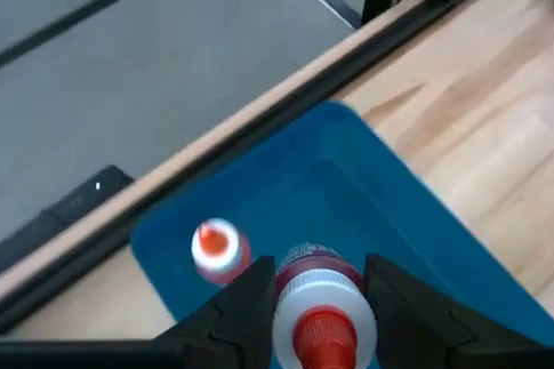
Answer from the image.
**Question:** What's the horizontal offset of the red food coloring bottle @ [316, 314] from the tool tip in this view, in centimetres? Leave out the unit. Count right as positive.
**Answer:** -0.4

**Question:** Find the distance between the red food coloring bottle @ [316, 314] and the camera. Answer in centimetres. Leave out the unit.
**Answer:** 8.7

